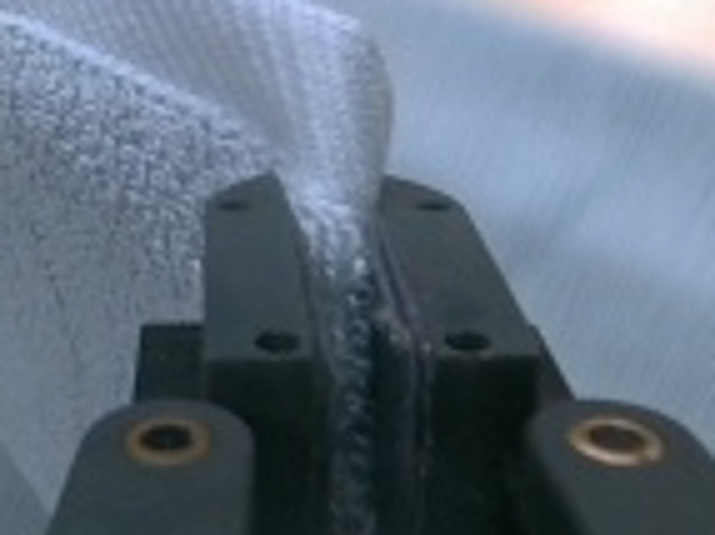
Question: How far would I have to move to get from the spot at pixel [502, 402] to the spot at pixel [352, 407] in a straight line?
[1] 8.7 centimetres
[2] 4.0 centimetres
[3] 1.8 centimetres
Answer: 3

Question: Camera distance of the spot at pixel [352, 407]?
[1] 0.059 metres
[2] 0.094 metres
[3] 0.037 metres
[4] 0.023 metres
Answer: 2

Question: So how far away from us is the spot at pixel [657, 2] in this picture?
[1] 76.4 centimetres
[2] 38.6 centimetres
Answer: 2

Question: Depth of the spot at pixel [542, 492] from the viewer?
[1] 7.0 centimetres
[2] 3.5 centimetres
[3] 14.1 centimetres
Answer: 1

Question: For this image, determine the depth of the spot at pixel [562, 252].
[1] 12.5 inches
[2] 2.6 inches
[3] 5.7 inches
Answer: 1

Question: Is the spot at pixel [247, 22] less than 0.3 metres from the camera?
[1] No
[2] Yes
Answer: 2

